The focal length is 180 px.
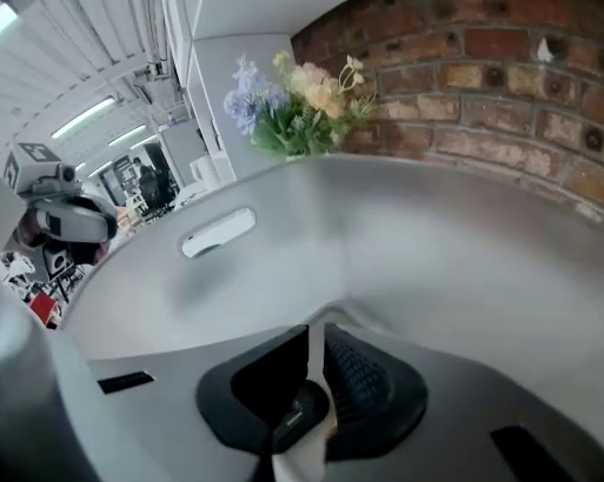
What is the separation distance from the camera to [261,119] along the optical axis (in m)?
0.28

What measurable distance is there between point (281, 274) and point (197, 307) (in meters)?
0.11

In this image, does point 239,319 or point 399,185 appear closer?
point 399,185

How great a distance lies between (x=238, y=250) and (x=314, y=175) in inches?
4.49

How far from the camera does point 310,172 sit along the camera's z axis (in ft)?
0.59

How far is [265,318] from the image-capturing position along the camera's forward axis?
24.2cm

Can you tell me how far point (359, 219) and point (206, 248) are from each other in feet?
0.51

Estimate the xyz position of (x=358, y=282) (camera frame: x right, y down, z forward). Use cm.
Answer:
(7.7, 5.8, 23.5)

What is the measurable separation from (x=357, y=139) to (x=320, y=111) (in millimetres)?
198

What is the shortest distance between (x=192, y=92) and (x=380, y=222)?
0.67 m

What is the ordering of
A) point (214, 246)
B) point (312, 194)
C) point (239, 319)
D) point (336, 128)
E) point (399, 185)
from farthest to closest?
point (336, 128)
point (239, 319)
point (312, 194)
point (214, 246)
point (399, 185)

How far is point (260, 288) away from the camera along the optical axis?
0.723 feet

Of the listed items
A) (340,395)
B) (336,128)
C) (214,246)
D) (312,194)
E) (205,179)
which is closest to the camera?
(340,395)

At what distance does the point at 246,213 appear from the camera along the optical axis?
0.18m

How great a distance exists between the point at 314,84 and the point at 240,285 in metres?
0.32

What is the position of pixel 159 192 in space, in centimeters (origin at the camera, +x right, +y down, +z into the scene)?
(-303.4, -101.7, 320.8)

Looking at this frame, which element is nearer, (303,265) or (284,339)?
(284,339)

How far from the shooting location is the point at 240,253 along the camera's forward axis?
0.19 metres

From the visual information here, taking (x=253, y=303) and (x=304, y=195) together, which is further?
(x=253, y=303)

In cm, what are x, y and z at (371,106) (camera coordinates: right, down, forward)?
(15.2, -30.7, 32.8)

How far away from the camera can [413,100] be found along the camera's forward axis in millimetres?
249

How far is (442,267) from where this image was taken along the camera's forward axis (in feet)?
0.39

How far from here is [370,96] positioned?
31.6cm
